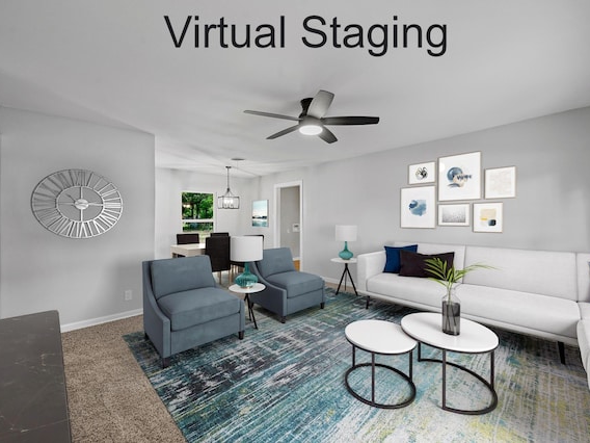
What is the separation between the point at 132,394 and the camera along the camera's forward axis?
1998 millimetres

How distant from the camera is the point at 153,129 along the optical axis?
3.50 m

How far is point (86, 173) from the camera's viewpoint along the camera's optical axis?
10.6ft

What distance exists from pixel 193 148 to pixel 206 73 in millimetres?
2402

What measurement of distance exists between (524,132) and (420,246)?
1.84m

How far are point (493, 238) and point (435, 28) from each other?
9.14 feet

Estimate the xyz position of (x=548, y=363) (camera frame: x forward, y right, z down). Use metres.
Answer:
(2.31, 2.24, 1.25)

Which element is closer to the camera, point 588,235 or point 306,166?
point 588,235

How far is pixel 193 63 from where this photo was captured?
80.9 inches

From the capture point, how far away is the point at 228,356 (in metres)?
2.52

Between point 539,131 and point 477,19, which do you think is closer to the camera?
point 477,19

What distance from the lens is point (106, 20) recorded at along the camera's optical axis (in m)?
1.62

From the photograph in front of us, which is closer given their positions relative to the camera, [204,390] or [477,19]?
[477,19]

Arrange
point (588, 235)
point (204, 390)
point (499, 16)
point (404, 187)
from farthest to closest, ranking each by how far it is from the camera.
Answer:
point (404, 187) > point (588, 235) > point (204, 390) > point (499, 16)

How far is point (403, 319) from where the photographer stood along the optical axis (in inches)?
88.9

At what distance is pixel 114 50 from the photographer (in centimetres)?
190

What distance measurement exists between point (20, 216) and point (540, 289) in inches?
219

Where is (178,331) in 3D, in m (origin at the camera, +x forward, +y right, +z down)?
(2.41, -1.02, 0.96)

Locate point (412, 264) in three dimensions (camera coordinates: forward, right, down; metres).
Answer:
(3.51, 1.56, 0.57)

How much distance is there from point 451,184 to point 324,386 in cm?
311

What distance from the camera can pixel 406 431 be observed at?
1.62 meters

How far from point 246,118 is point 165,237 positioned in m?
4.38

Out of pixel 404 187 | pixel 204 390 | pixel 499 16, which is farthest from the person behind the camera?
pixel 404 187
